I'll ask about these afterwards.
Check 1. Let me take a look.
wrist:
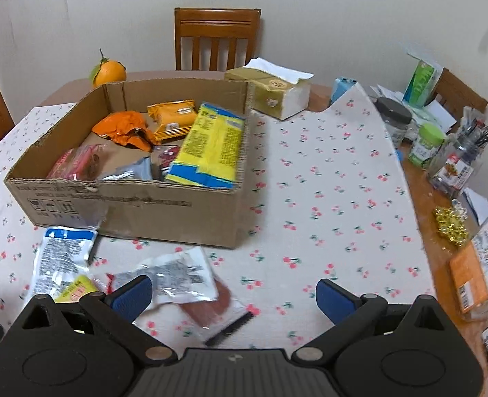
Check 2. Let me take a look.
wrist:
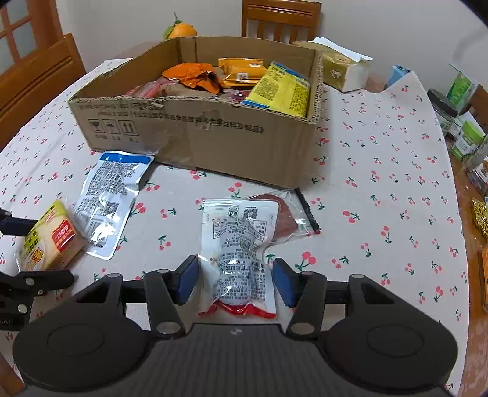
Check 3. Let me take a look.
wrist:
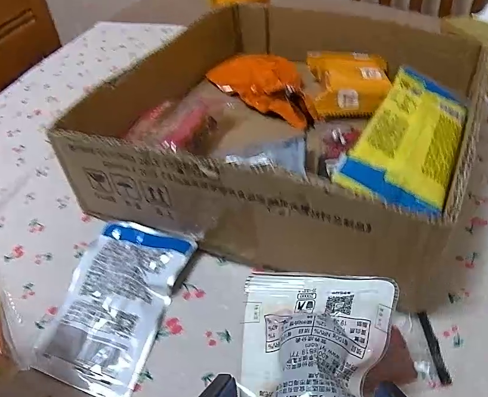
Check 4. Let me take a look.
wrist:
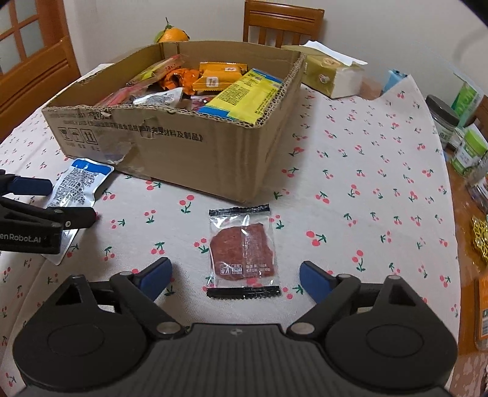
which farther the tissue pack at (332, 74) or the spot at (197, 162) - the tissue pack at (332, 74)
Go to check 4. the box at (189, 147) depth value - 15 cm
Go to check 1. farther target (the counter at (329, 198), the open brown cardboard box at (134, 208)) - the counter
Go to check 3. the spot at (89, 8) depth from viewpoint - 174 cm
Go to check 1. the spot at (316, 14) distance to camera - 92 cm
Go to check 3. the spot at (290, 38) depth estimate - 42 cm
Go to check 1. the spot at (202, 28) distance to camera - 95 cm
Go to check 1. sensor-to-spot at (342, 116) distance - 42 cm
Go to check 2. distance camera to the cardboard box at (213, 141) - 18 cm
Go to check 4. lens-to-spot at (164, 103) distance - 21 cm
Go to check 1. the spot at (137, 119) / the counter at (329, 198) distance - 28 cm
